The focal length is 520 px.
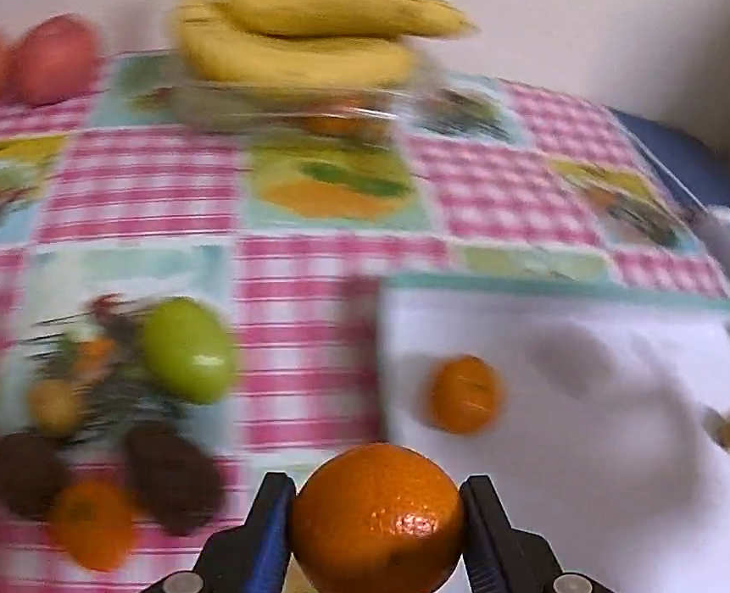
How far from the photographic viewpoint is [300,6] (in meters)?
0.315

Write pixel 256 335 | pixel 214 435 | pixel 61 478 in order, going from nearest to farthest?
pixel 61 478
pixel 214 435
pixel 256 335

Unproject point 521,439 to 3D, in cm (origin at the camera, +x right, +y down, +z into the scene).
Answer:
(7.7, 6.9, 24.0)

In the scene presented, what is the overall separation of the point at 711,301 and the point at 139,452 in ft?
1.149

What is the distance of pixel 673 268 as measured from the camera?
0.345 meters

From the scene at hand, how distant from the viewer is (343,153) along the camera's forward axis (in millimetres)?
353

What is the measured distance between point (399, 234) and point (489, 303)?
68 mm

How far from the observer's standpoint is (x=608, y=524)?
21.8cm

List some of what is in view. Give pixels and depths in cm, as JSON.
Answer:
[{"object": "orange mandarin", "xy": [377, 538], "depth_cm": 9.1}, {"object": "white tray", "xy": [617, 347], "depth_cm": 28.9}]

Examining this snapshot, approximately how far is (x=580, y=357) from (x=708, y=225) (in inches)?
9.50

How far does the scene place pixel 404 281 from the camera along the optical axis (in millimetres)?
257

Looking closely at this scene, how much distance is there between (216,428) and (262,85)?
0.204 meters

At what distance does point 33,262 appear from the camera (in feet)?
0.819

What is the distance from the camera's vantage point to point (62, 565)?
0.544ft

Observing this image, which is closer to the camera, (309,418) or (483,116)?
(309,418)

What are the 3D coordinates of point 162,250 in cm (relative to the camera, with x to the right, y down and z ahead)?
(-11.1, -2.7, 27.0)

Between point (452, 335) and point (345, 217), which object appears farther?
point (345, 217)

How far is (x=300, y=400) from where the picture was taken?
0.776 feet
